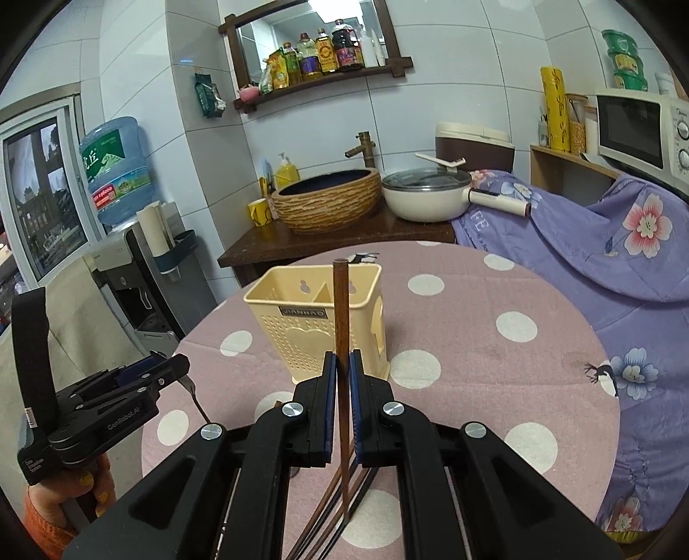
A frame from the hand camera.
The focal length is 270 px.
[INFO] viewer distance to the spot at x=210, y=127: 812 millimeters.
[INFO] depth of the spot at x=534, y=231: 559 millimeters.
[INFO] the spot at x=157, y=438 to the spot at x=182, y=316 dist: 679 millimeters.
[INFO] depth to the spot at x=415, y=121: 928 millimeters.
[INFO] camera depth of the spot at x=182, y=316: 867 millimeters.
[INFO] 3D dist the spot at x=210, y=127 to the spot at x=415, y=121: 826 millimeters.
